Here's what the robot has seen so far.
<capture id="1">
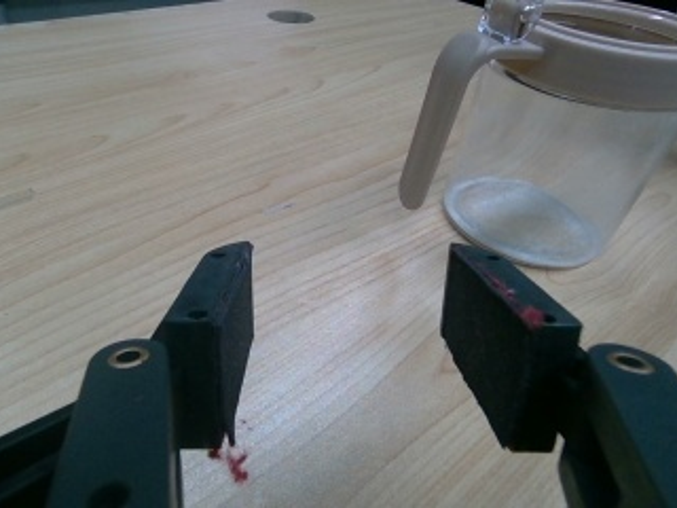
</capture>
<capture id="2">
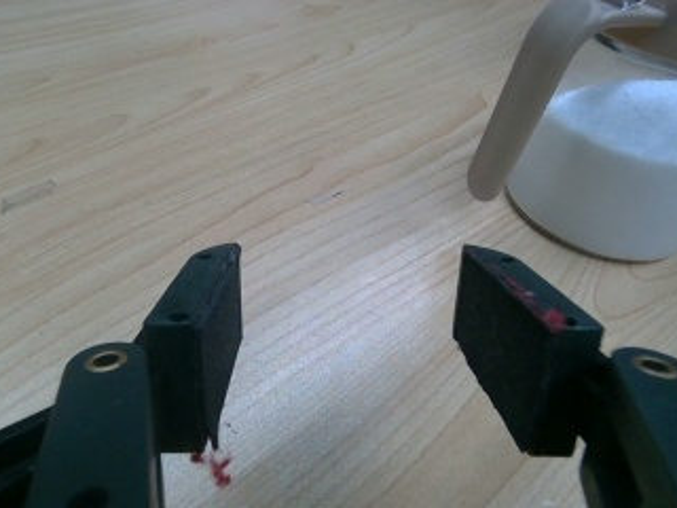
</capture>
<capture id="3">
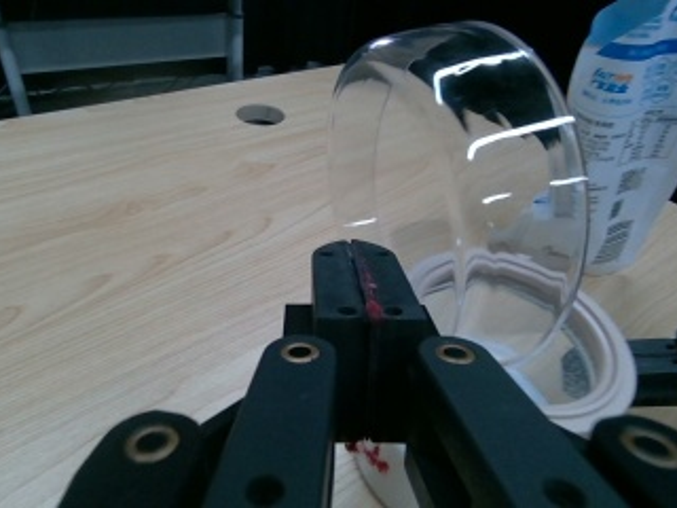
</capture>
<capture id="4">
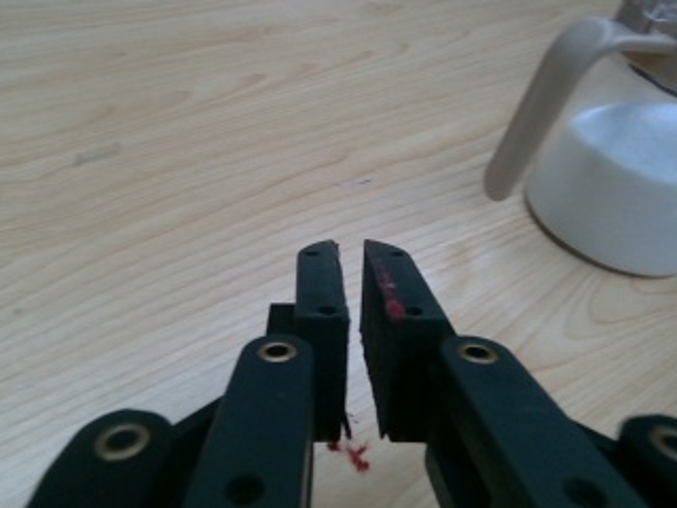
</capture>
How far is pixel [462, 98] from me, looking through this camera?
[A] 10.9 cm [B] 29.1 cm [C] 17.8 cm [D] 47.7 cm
[B] 29.1 cm
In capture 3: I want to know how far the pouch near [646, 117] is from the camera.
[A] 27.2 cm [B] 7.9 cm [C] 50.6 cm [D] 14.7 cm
[A] 27.2 cm
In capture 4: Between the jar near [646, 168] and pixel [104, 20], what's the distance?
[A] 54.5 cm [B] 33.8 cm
[B] 33.8 cm
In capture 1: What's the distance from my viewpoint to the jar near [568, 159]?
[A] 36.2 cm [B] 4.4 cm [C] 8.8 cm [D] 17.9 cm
[D] 17.9 cm
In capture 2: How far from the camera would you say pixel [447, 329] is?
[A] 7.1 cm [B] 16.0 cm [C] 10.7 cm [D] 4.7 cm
[B] 16.0 cm
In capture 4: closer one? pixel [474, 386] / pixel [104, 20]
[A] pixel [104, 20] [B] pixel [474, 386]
[B] pixel [474, 386]
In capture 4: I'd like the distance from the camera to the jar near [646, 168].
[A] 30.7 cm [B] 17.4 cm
[B] 17.4 cm
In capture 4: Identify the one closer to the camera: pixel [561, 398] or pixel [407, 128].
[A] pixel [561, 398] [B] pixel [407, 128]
[A] pixel [561, 398]
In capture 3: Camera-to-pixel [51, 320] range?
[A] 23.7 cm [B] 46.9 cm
[A] 23.7 cm
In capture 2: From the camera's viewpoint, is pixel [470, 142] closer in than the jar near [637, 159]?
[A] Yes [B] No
[B] No
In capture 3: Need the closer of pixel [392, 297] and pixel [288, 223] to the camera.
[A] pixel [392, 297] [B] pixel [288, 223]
[A] pixel [392, 297]
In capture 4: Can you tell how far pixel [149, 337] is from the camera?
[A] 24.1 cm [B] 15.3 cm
[B] 15.3 cm
